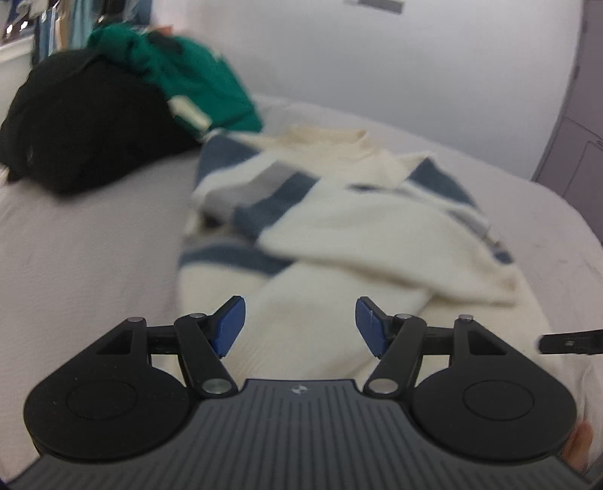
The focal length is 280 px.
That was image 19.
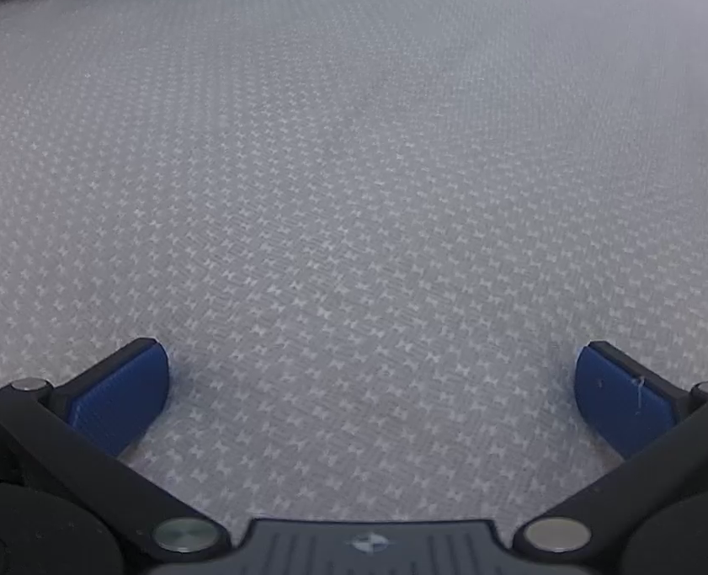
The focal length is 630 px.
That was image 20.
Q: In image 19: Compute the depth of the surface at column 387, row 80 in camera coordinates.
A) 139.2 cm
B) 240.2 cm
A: A)
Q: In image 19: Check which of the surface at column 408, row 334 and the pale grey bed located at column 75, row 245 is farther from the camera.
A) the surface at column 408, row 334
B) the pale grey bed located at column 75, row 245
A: B)
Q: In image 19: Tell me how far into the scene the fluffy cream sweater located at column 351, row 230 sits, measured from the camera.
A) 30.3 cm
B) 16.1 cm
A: A)
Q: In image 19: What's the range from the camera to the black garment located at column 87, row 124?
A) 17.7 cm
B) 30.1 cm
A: B)
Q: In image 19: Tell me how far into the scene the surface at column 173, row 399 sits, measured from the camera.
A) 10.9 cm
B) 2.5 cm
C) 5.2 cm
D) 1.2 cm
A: C)
